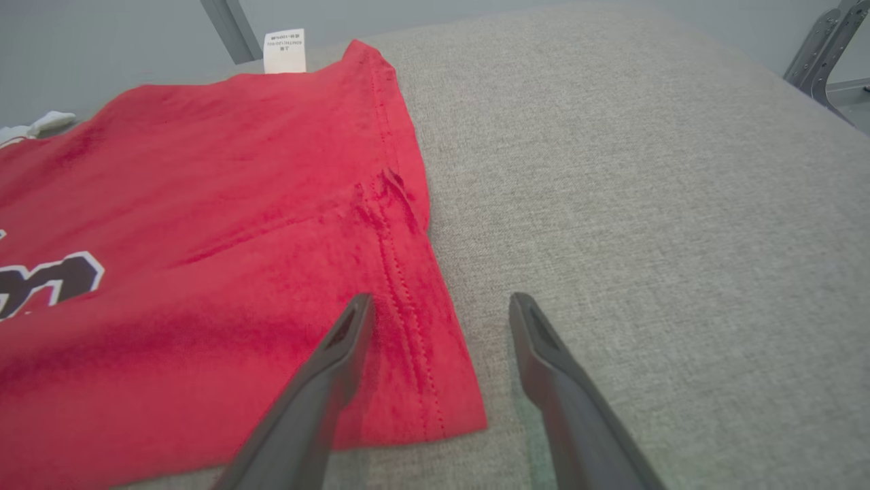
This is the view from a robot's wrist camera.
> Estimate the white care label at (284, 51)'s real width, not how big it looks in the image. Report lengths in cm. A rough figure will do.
3 cm
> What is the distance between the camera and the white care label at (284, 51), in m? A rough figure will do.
0.21 m
